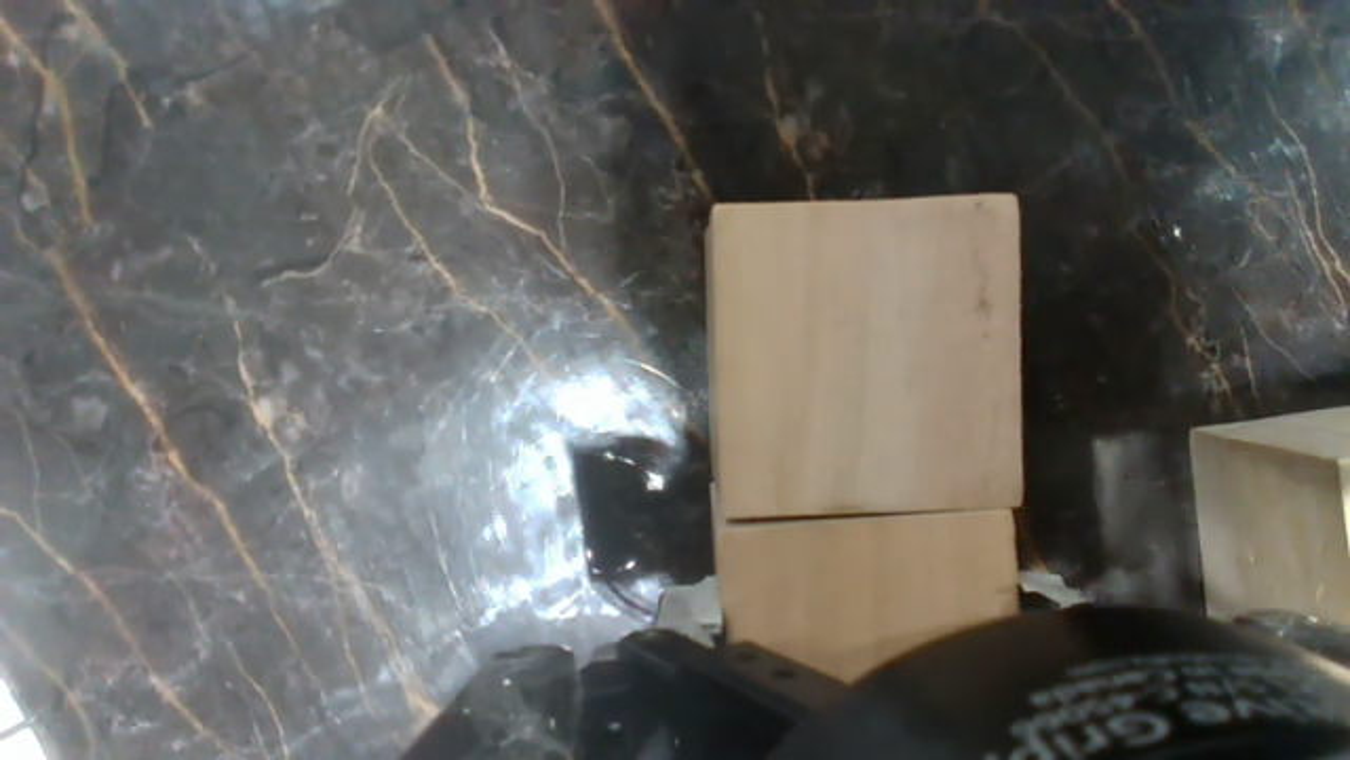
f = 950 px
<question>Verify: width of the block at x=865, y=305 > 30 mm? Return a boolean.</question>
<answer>True</answer>
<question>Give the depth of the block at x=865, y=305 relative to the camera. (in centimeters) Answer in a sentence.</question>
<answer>Measured from the camera, the block at x=865, y=305 is 18 cm away.</answer>
